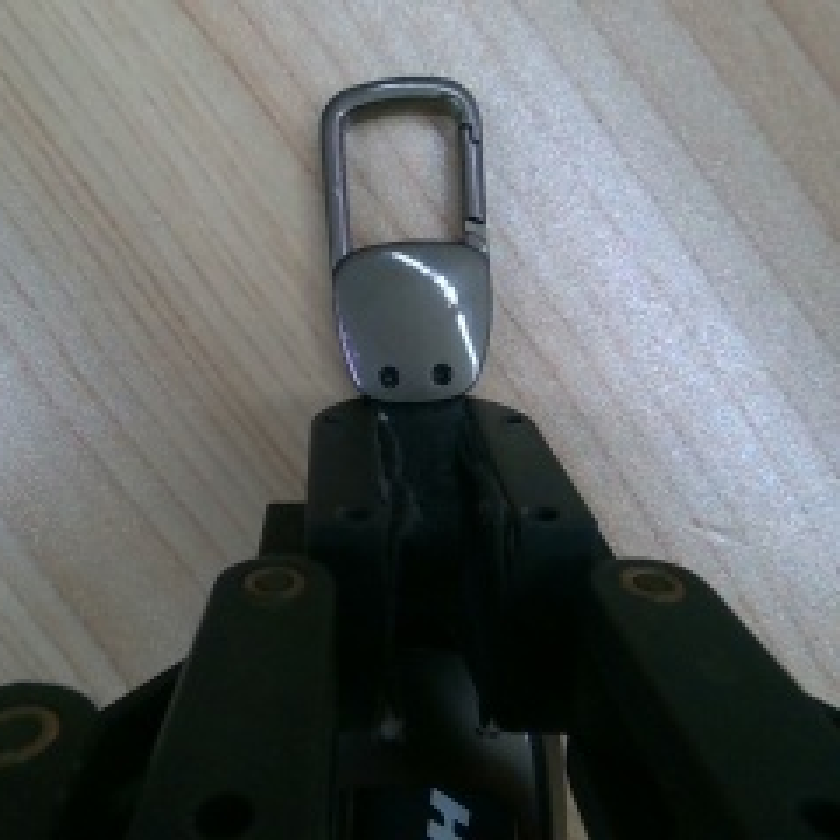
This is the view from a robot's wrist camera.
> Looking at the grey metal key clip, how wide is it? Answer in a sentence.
The breadth of the grey metal key clip is about 2.1 cm.
